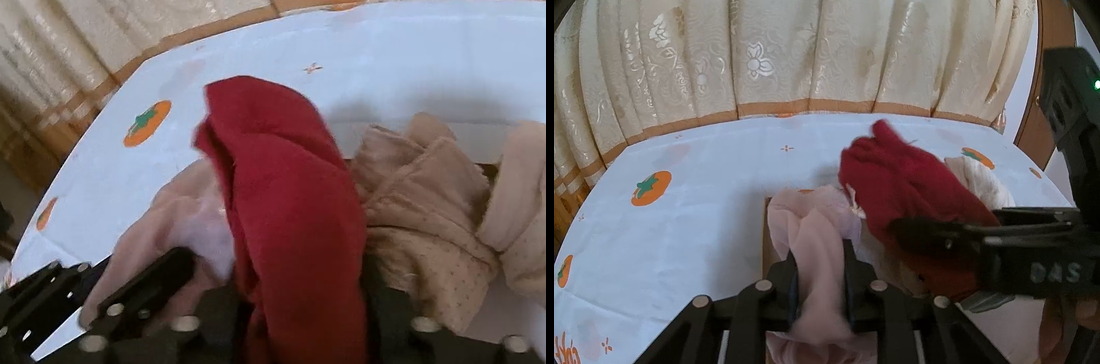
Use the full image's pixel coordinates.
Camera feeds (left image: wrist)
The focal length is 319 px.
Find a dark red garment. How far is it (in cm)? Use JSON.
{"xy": [294, 219], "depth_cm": 8.3}
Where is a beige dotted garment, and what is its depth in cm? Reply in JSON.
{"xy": [428, 219], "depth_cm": 11.1}
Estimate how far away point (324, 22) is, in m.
0.379
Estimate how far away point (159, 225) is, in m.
0.140
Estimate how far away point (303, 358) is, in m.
0.077
